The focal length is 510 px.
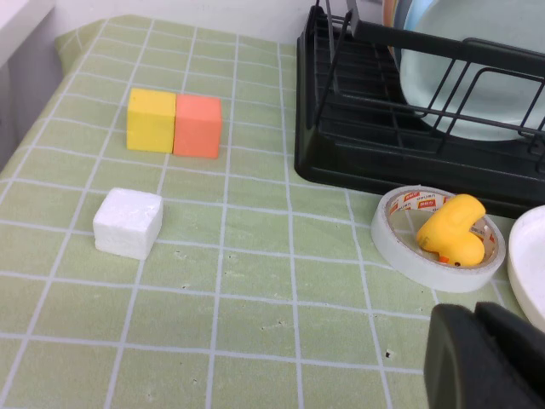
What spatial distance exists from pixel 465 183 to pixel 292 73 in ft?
0.833

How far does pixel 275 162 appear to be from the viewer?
1.492 ft

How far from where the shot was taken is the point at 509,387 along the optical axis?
0.078 meters

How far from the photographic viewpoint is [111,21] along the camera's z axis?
24.19 inches

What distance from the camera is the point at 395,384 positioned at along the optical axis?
0.998 feet

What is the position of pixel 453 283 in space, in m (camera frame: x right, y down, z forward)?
(0.129, 0.051, 0.364)

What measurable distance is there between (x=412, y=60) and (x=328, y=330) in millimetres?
249

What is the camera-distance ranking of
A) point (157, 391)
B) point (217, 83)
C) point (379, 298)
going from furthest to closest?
point (217, 83) > point (379, 298) > point (157, 391)

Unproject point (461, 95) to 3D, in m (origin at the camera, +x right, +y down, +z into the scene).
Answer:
(0.167, -0.101, 0.453)

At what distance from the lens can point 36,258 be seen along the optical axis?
324 mm

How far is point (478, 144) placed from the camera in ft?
1.605

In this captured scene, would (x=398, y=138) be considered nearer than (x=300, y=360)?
No

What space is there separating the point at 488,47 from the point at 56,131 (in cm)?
33.9

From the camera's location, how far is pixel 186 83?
0.533m

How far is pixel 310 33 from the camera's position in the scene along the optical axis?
0.632 metres

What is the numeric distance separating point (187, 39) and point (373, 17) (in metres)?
0.244

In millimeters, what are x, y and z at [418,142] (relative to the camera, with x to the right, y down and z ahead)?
(135, -62, 467)

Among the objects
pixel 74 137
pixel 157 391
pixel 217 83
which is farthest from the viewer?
pixel 217 83

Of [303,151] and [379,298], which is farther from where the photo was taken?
[303,151]

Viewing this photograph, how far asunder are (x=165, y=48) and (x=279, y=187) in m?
0.261

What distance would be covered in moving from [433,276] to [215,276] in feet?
0.500

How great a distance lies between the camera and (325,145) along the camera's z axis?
42.6 centimetres

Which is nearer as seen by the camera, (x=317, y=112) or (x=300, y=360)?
(x=300, y=360)
